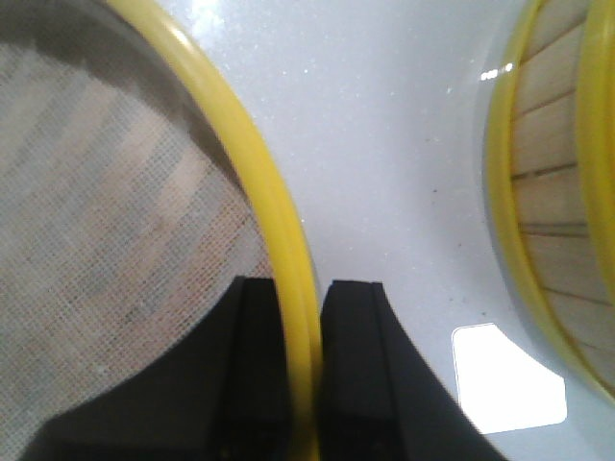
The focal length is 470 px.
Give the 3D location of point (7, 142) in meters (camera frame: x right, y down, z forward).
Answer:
(-0.092, -0.020, 0.145)

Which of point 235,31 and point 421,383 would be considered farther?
point 235,31

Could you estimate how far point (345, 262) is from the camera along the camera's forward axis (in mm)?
165

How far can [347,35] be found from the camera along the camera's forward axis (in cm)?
16.8

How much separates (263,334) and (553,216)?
0.089m

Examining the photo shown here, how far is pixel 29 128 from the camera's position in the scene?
0.145 metres

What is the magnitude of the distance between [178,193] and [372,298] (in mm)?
70

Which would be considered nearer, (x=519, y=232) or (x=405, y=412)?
(x=405, y=412)

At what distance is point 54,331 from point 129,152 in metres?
0.059

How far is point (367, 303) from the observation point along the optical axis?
0.105 m

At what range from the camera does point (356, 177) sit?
0.166 m

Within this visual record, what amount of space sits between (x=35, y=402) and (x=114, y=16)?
117 millimetres

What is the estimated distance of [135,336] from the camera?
14.3cm

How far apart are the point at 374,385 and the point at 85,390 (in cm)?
10.6

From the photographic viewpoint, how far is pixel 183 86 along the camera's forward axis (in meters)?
0.139

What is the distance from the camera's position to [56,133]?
0.473 feet

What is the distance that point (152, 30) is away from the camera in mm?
94

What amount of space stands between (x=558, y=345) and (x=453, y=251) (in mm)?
44

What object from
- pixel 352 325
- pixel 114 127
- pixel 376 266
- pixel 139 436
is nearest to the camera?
pixel 139 436

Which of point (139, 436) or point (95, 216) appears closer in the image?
point (139, 436)

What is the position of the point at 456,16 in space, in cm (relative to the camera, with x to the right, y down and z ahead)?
(5.3, -6.8, 16.8)

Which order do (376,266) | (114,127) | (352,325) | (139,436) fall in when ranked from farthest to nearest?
(376,266) > (114,127) > (352,325) > (139,436)

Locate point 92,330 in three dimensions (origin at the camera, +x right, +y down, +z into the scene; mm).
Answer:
(-65, 37, 144)
